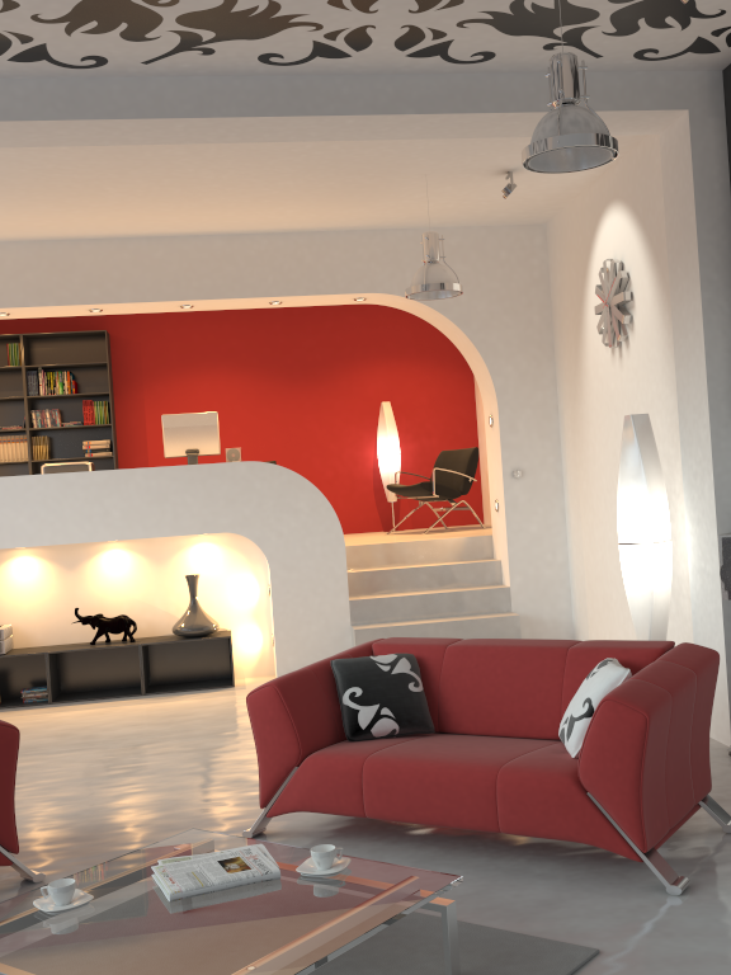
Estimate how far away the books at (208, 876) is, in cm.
350.0
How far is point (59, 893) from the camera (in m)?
3.295
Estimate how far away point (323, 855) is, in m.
3.450
